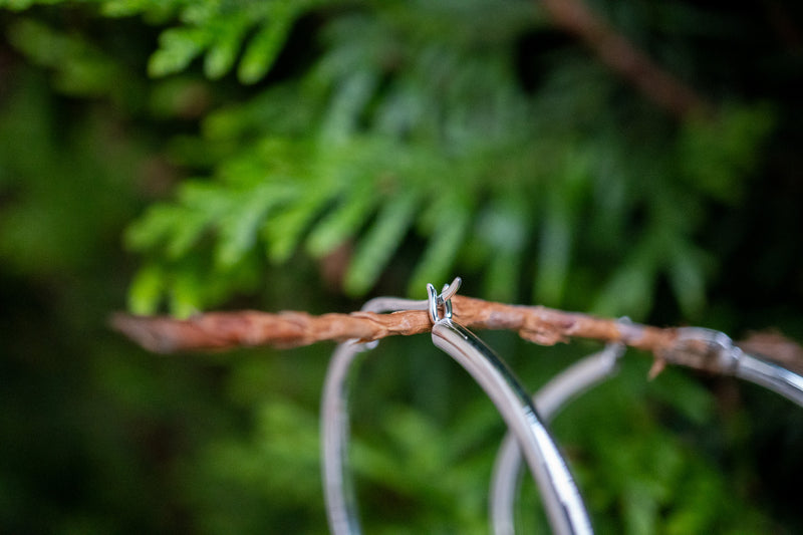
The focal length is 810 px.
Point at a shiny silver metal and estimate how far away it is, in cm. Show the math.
Pixel: (340, 422)
Endpoints: (330, 530), (372, 299)
Apparent size = sqrt((372 - 330)^2 + (530 - 299)^2) = 235 px
Physical size ≈ 2.3 cm
Depth = focal length * physical size / apparent size = 810 * 2.3 / 235 = 7.9 cm
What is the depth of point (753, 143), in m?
0.11
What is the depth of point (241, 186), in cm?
10.3
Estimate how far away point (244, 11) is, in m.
0.09
